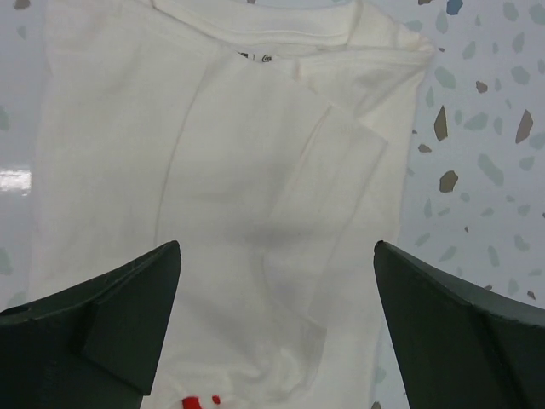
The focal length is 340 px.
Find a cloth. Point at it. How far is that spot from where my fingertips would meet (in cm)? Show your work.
Where the fingertips would meet: at (276, 250), depth: about 14.9 cm
Cloth: at (261, 165), depth: about 24.0 cm
Ahead = object depth - fingertip depth = 24.0 - 14.9 = 9.1 cm
Right of the fingertips: about -1.1 cm
Down from the fingertips: about -4.9 cm
Straight-line distance = sqrt(ahead^2 + right^2 + down^2) = sqrt(9.1^2 + (-1.1)^2 + (-4.9)^2) = 10.4 cm
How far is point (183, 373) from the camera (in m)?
0.24
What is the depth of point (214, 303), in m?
0.24
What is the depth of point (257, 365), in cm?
24.8
